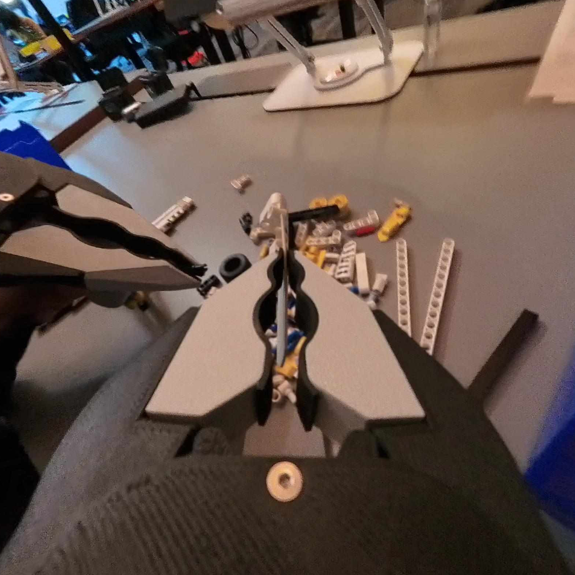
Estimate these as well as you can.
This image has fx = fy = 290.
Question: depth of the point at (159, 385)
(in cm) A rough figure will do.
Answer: 7 cm.

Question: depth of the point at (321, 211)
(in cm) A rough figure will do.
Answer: 27 cm.

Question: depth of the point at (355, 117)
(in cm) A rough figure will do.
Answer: 38 cm.

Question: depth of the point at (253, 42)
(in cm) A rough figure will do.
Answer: 310 cm.

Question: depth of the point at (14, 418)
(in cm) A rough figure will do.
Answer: 28 cm.

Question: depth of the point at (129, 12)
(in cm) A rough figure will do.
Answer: 194 cm.

